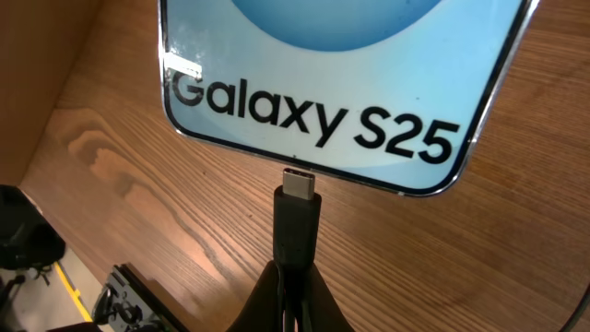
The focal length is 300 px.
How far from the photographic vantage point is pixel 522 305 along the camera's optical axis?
26.6cm

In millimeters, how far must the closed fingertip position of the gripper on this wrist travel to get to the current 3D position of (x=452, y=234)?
262

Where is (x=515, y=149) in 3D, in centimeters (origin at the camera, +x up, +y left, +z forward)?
(1.5, -21.9, 28.9)

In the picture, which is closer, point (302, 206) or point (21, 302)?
point (302, 206)

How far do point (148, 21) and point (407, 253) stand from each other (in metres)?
0.598

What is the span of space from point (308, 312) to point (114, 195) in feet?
1.827

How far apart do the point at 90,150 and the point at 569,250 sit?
28.10 inches

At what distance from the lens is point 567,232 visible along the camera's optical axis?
0.862ft

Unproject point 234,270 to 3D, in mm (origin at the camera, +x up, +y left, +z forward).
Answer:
(-140, 76, 396)

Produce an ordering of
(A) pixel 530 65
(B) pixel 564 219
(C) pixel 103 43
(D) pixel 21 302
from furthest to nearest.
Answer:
(D) pixel 21 302 → (C) pixel 103 43 → (A) pixel 530 65 → (B) pixel 564 219

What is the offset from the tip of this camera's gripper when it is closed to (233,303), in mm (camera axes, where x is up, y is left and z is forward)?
(-146, 76, 293)

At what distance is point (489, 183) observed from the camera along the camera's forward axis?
294mm

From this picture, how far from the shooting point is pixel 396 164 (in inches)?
2.49

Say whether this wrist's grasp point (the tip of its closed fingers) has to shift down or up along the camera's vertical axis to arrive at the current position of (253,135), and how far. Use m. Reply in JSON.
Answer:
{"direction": "up", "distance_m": 0.042}

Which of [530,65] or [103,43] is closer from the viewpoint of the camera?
[530,65]

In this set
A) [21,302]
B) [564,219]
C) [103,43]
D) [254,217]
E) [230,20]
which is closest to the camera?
[230,20]

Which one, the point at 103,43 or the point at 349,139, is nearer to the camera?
the point at 349,139

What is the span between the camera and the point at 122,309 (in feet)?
1.399

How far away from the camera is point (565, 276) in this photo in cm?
25.8

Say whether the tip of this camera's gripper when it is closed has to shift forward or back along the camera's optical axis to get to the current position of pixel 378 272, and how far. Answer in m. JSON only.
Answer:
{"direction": "forward", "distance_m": 0.226}

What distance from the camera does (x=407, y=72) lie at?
0.057 m

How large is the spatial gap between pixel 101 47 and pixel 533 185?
0.763 m

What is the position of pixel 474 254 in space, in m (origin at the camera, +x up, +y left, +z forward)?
(-0.087, -0.177, 0.288)

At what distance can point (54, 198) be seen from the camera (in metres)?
0.597

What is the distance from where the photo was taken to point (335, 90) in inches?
2.46

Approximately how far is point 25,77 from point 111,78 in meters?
0.181

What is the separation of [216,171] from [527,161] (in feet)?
1.213
